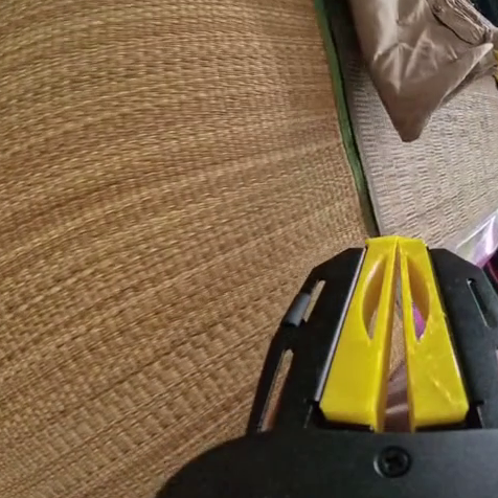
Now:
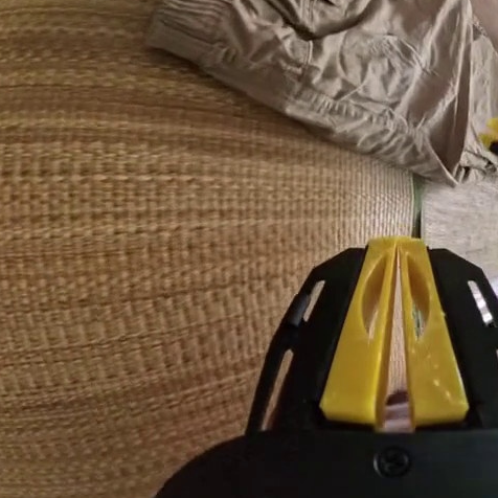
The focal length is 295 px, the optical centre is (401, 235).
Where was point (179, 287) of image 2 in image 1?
[133, 367]
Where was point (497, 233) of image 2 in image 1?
[472, 172]
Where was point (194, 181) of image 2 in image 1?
[102, 268]
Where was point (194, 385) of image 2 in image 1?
[185, 442]
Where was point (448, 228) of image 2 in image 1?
[409, 189]
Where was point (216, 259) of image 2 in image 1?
[154, 330]
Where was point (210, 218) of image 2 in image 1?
[132, 294]
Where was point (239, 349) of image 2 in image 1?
[211, 398]
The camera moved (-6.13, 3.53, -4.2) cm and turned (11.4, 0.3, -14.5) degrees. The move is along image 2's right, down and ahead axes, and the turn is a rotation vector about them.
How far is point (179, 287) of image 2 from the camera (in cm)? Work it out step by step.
In image 1: (133, 367)
Lens distortion: too large to triangulate
Depth by eye ~ 17.3 cm
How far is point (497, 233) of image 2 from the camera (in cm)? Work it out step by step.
In image 1: (472, 172)
Lens distortion: small
Corrected for the turn = (472, 172) rotated by (-11.4, -0.3, 14.5) degrees = (475, 250)
Parallax in x = 475 - 497 = -22 px
Pixels from centre = 475 - 401 = 74 px
Depth = (focal length * move right - pixels from centre * move ahead) / parallax = (295 * (-6.13) - 74 * (-4.2)) / (-22) = (-1808.35 - (-310.8)) / (-22) = -1497.55 / (-22) = 68.1 cm
